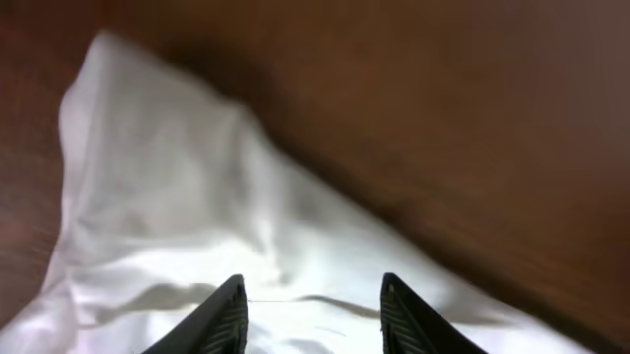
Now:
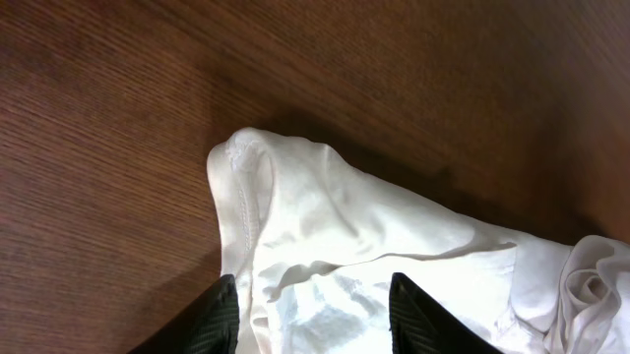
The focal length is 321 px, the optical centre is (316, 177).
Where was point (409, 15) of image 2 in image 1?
[470, 101]
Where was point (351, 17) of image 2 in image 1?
[409, 109]
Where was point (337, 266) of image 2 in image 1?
out of view
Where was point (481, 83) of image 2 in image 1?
[550, 165]
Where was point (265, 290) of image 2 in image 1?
out of view
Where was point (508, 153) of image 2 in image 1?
[582, 240]
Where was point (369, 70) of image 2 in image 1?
[428, 164]
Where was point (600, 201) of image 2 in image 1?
out of view
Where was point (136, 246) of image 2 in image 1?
out of view
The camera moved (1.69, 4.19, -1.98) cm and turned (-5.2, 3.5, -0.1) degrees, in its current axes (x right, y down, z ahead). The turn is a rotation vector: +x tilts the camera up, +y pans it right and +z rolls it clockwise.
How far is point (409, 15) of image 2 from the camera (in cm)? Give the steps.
Same point in image 1: (470, 101)
Lens distortion: small
Corrected for the turn = (470, 101) rotated by (5.2, -3.5, 0.1) degrees = (450, 72)
Parallax in y = 72 - 15 = 57 px
Pixels from centre = 72 - 177 = -105 px
Depth = (focal length * move down - pixels from centre * move ahead) / parallax = (321 * 4.19 - (-105) * (-1.98)) / 57 = (1344.99 - 207.9) / 57 = 1137.09 / 57 = 19.9 cm
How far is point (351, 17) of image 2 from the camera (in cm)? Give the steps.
Same point in image 1: (409, 109)
Lens distortion: small
Corrected for the turn = (409, 109) rotated by (5.2, -3.5, 0.1) degrees = (390, 79)
Parallax in y = 79 - 17 = 62 px
Pixels from centre = 79 - 177 = -98 px
Depth = (focal length * move down - pixels from centre * move ahead) / parallax = (321 * 4.19 - (-98) * (-1.98)) / 62 = (1344.99 - 194.04) / 62 = 1150.95 / 62 = 18.6 cm
